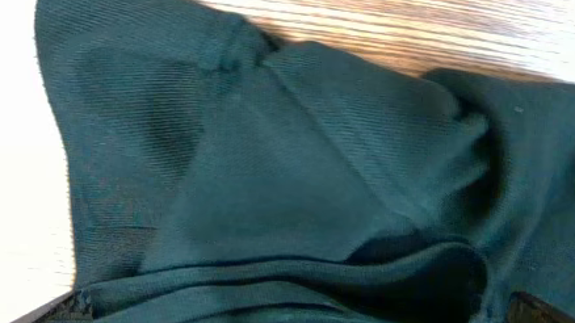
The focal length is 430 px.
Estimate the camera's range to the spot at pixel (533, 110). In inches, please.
Roughly 6.0in.
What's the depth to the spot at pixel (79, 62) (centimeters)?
Around 15.2cm.
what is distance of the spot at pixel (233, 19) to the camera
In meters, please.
The camera is 0.149m from the spot at pixel (233, 19).
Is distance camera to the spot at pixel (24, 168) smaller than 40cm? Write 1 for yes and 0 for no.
1
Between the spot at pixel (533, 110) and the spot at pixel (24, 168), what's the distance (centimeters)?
Roughly 19.1cm in a straight line.
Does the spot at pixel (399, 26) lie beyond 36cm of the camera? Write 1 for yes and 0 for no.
0
